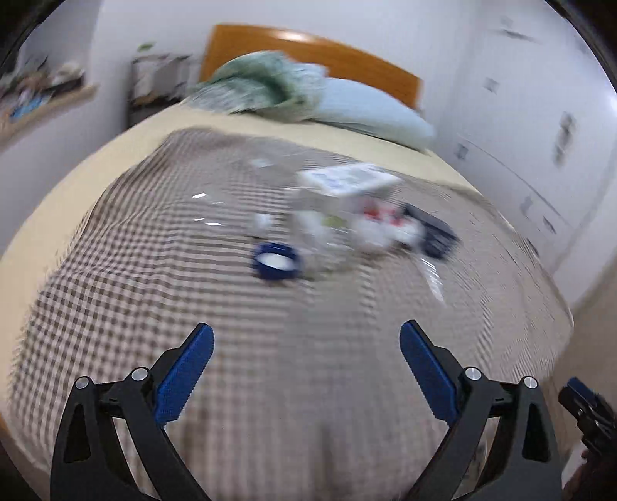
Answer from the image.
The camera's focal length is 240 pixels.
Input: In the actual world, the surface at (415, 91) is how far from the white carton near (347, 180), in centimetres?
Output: 191
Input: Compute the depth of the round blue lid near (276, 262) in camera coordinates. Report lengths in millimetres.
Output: 256
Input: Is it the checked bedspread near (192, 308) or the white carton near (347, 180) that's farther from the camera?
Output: white carton
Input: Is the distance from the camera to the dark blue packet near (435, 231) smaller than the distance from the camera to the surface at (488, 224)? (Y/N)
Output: Y
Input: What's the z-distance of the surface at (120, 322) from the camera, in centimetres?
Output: 16
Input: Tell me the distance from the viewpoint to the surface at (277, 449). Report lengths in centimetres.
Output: 13
